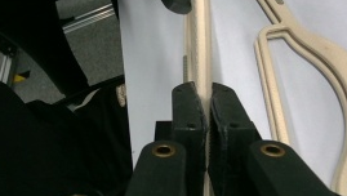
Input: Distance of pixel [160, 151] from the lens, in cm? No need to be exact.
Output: It's roughly 8cm from the lens.
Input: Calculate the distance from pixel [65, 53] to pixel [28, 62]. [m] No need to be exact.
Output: Roughly 1.03m in a straight line.
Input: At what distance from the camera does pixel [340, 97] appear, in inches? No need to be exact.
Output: Roughly 8in from the viewpoint.
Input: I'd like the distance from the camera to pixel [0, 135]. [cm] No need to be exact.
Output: I'd estimate 29cm.
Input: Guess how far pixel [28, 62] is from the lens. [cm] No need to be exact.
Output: The camera is 139cm from pixel [28, 62].
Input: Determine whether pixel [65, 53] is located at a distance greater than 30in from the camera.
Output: no
